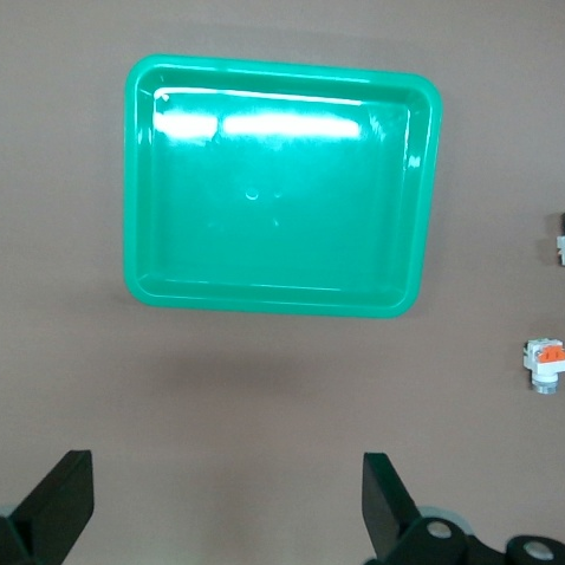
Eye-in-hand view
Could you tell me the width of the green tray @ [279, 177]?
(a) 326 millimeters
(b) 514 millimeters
a
